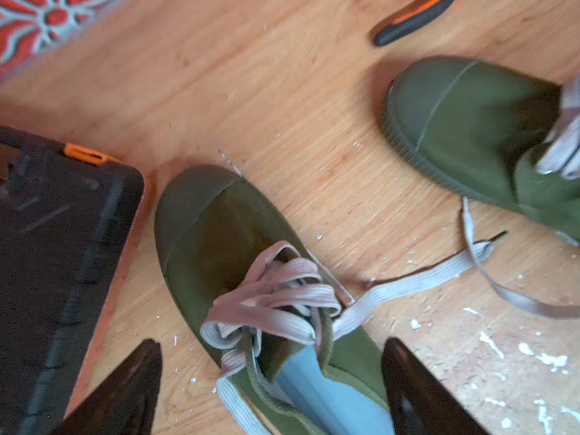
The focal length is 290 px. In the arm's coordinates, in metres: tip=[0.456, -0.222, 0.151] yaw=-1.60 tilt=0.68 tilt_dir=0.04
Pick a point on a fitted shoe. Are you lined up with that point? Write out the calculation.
Fitted shoe: pixel (232, 253)
Where the gripper would land if lowered straight down: (274, 322)
Gap right in the picture: about -0.030 m
Gap up in the picture: about 0.031 m
Picture right, in the arm's axes = (cos(yaw), sin(yaw)) = (cos(-1.60), sin(-1.60)) = (-0.029, -1.000)
Picture up, in the arm's axes = (-sin(yaw), cos(yaw)) = (1.000, -0.029)
Move = gap right * picture right + gap up * picture up = -0.030 * (-0.029, -1.000) + 0.031 * (1.000, -0.029) = (0.032, 0.029) m
Goal = tip + move = (0.456, -0.222) + (0.032, 0.029) = (0.488, -0.193) m
Distance to move = sqrt(0.032^2 + 0.029^2) = 0.043 m
Lined up (within 0.02 m)? 0.043 >= 0.02, so no
